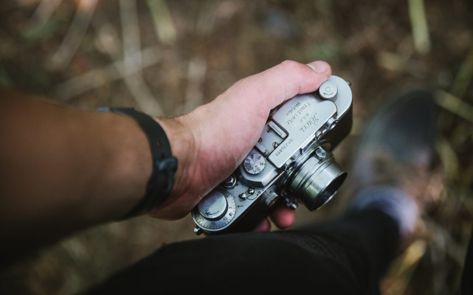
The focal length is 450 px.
The breadth of the knurled metal dial at pixel (215,210) is about 0.028 m.
The longest measurement of the silver camera at pixel (284,162) is around 0.132 m.
The real width of the camera lens is roughly 0.034 m.
